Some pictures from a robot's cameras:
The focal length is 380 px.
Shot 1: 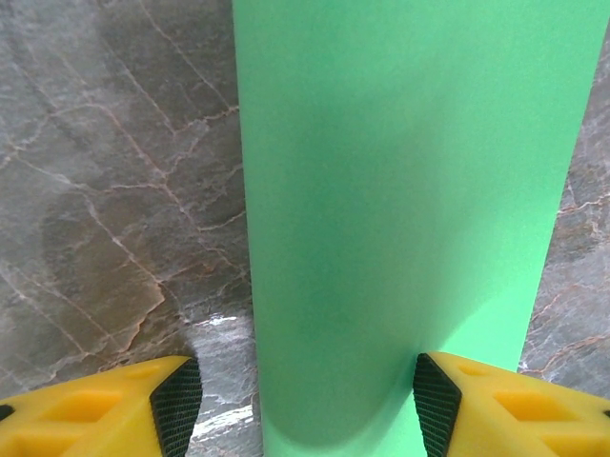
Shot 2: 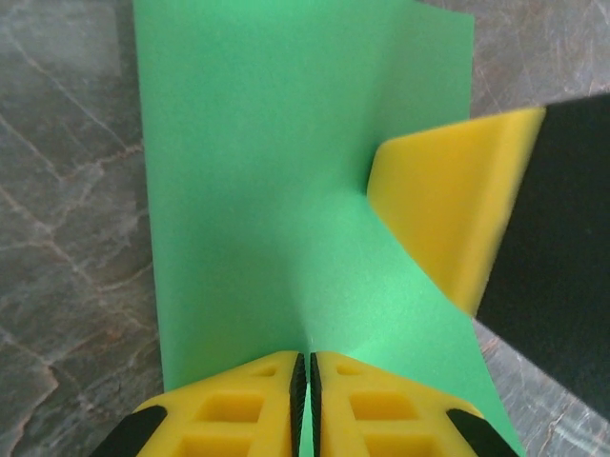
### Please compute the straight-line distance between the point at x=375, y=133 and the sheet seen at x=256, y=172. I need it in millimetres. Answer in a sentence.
The 3D distance between the point at x=375, y=133 and the sheet seen at x=256, y=172 comes to 32 mm.

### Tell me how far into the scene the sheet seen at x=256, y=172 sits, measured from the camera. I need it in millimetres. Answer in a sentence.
The z-distance from the camera to the sheet seen at x=256, y=172 is 75 mm.

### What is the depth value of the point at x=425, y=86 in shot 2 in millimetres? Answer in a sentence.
In camera coordinates, the point at x=425, y=86 in shot 2 has a depth of 94 mm.

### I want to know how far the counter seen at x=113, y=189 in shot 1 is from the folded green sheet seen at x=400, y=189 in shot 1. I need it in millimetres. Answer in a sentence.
The folded green sheet seen at x=400, y=189 in shot 1 lies at a distance from the counter seen at x=113, y=189 in shot 1 of about 59 mm.

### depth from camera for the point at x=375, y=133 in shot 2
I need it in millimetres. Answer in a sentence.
The point at x=375, y=133 in shot 2 appears at a camera distance of 89 mm.

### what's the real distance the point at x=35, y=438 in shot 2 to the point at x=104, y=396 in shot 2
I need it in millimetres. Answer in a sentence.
A straight line from the point at x=35, y=438 in shot 2 to the point at x=104, y=396 in shot 2 would be 12 mm long.

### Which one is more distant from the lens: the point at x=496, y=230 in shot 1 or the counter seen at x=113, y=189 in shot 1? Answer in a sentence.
In terms of distance to the camera, between the point at x=496, y=230 in shot 1 and the counter seen at x=113, y=189 in shot 1 the larger belongs to the point at x=496, y=230 in shot 1.

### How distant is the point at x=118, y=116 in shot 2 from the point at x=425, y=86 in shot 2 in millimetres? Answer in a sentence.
The point at x=118, y=116 in shot 2 lies at a distance from the point at x=425, y=86 in shot 2 of about 72 mm.

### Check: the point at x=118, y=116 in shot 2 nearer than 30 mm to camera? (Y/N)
N

